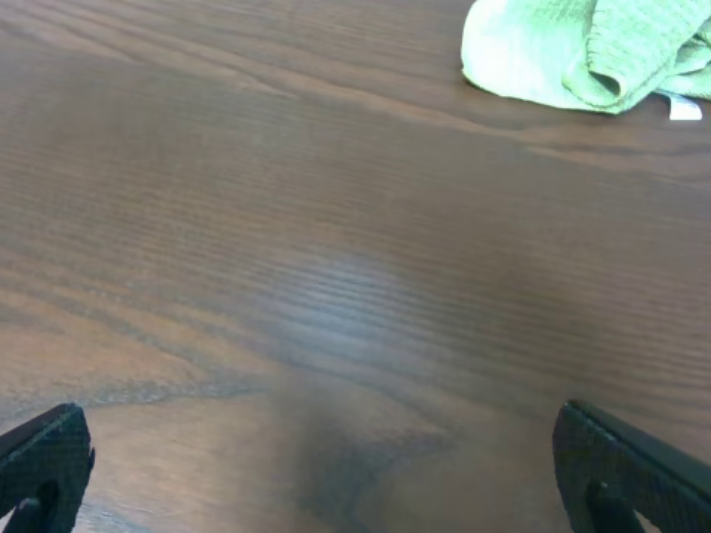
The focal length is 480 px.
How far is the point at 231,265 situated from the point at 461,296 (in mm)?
109

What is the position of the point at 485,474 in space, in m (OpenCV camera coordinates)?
(0.049, 0.080, 0.189)

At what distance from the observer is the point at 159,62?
29.1cm

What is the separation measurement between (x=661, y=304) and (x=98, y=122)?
31.0 cm

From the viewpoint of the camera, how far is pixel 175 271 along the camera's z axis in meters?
0.216

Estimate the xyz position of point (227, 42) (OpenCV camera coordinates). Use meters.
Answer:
(-0.085, -0.149, 0.311)

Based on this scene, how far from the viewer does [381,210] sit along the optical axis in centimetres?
25.3

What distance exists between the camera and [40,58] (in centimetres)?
28.0

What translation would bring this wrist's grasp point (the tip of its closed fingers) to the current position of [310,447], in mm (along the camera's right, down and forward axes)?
(-9, 35, 90)

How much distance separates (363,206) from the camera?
25.2 cm

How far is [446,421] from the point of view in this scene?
19.8cm

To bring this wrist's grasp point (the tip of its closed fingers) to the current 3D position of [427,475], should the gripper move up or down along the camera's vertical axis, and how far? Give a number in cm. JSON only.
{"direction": "down", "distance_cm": 4.5}

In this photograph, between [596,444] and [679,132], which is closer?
[596,444]

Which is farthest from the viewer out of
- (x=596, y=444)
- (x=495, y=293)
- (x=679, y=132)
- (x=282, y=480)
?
(x=679, y=132)

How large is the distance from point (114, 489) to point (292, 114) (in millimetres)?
213

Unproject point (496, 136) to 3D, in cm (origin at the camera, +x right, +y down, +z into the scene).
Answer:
(8.4, -7.8, 29.6)

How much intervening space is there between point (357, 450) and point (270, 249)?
10.0cm

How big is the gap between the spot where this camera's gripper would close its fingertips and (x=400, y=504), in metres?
0.102

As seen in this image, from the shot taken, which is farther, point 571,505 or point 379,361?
point 379,361

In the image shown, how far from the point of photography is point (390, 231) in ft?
0.809

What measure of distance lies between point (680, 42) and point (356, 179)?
0.232 m

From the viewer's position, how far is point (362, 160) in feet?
0.887

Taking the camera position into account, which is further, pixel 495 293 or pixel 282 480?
pixel 495 293

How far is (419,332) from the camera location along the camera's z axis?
0.218m

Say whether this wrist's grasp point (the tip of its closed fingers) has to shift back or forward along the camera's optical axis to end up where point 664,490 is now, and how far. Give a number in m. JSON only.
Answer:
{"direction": "back", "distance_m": 0.024}

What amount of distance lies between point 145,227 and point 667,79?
34.2 cm

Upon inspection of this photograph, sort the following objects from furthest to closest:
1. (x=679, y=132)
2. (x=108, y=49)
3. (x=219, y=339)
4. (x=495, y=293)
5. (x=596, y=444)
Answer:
1. (x=679, y=132)
2. (x=108, y=49)
3. (x=495, y=293)
4. (x=219, y=339)
5. (x=596, y=444)
